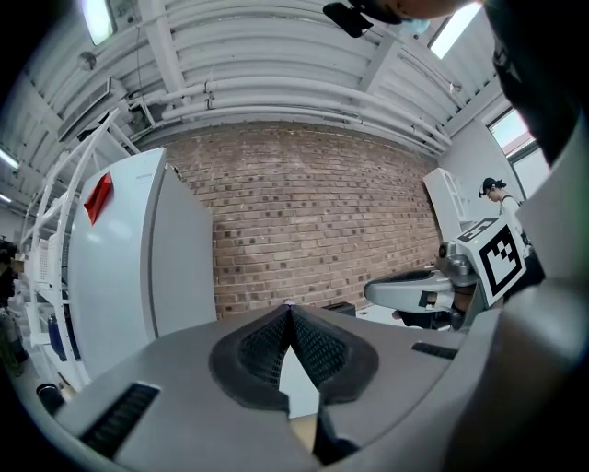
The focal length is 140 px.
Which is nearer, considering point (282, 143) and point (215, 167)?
point (215, 167)

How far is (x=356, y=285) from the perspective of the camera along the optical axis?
949mm

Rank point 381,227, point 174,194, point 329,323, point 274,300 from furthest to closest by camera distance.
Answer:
point 381,227 > point 274,300 > point 174,194 > point 329,323

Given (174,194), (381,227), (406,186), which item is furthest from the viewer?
(406,186)

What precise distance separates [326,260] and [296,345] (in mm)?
906

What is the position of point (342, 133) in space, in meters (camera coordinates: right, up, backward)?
(0.582, 1.178, -1.351)

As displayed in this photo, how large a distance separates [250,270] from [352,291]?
74.1 centimetres

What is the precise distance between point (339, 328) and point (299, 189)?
1.08 metres

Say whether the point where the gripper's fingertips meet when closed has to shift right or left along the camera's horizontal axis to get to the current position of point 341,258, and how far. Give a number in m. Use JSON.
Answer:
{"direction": "right", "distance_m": 0.355}

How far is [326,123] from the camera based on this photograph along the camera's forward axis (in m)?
1.34

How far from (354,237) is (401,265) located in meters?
0.55

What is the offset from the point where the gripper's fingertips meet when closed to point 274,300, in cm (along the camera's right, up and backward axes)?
(-12.3, -37.4, -74.0)

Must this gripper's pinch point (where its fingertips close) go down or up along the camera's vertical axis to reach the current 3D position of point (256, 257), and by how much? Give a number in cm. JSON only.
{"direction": "down", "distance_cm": 9.6}

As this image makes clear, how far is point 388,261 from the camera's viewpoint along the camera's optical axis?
1038 mm

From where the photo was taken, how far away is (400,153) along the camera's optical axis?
1482mm

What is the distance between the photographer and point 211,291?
0.71 metres

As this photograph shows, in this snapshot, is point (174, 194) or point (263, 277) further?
point (263, 277)

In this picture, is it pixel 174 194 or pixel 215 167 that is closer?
pixel 174 194

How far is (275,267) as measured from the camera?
0.90m

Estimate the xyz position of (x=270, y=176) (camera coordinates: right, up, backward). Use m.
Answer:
(-0.179, 0.469, -1.060)

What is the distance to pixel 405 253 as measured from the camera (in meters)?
1.09

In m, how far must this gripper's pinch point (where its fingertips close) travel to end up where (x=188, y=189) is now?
0.69

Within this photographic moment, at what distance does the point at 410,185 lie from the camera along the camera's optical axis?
1.33 m

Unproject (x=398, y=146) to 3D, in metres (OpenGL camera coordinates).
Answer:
(1.523, 1.284, -1.523)

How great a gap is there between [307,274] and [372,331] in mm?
890

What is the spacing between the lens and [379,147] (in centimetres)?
140.9

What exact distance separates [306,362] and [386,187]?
161.5 centimetres
